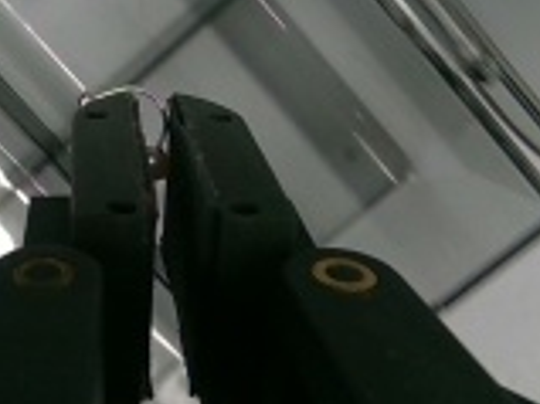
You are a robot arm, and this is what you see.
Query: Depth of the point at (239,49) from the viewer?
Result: 16.1 cm.
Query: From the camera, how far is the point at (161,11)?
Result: Around 15.5 cm.
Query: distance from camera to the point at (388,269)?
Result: I'd say 7.7 cm.
